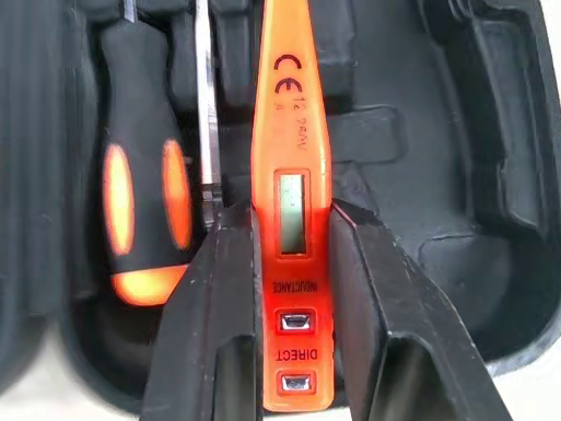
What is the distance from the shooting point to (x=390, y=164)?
14.0cm

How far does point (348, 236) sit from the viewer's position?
8.0cm

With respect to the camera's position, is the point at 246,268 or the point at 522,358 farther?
the point at 522,358

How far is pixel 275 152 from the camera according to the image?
0.090 meters

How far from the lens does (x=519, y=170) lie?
124 mm

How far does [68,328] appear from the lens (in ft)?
0.356

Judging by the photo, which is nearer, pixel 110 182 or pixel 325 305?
pixel 325 305

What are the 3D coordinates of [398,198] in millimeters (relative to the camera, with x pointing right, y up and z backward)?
(37, 4, -138)

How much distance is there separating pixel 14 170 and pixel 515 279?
14.3cm

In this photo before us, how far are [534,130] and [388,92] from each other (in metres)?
0.044

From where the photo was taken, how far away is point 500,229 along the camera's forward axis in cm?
13.0

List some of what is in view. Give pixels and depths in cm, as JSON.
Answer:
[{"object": "black-and-orange screwdriver", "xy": [141, 223], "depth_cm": 11.3}, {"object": "slim orange tester pen", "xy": [287, 136], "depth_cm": 9.0}]

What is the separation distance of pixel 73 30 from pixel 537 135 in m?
0.138

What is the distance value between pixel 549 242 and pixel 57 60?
0.145 m

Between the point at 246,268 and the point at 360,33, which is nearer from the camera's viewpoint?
the point at 246,268

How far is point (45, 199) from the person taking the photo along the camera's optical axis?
11.2cm

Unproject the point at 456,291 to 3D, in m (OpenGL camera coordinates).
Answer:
(0.051, -0.023, -0.129)

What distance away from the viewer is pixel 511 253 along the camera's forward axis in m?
0.130
